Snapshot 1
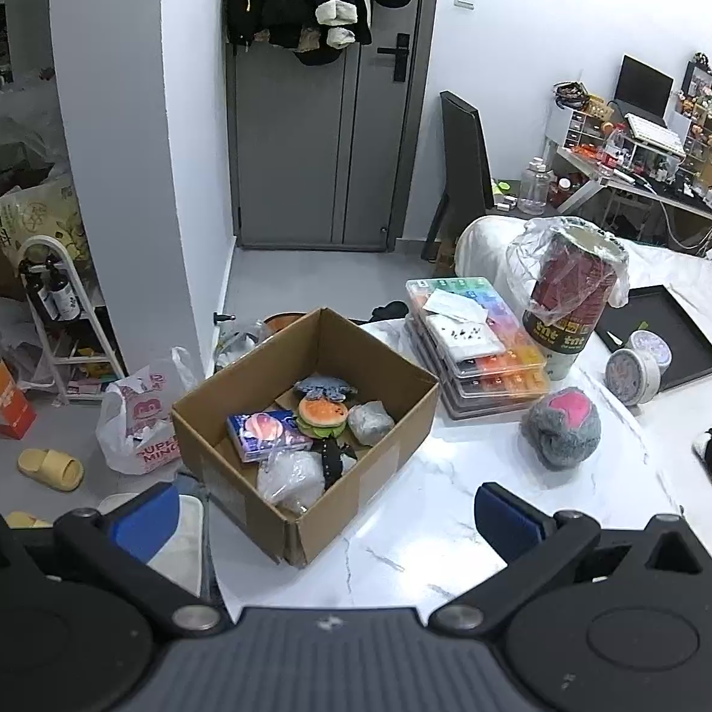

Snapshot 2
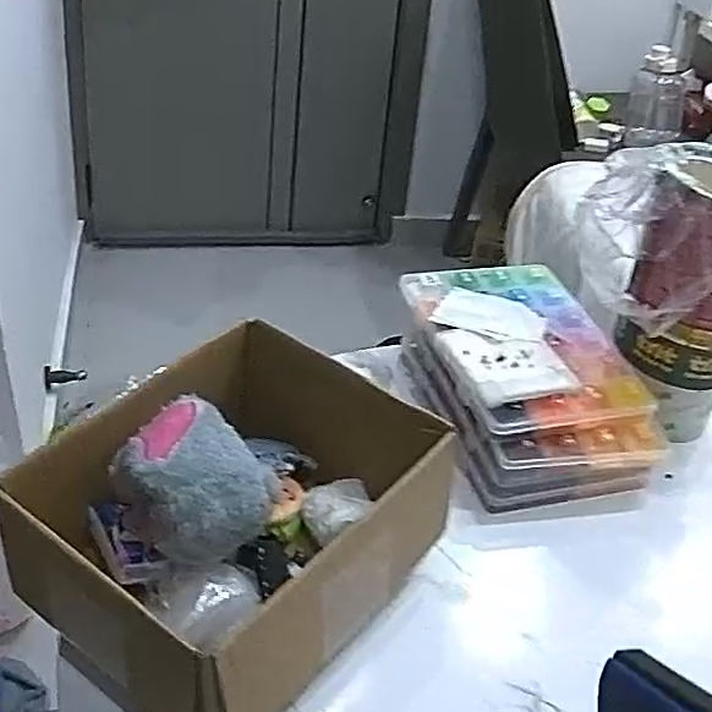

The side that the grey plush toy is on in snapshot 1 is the right.
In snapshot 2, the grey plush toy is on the left.
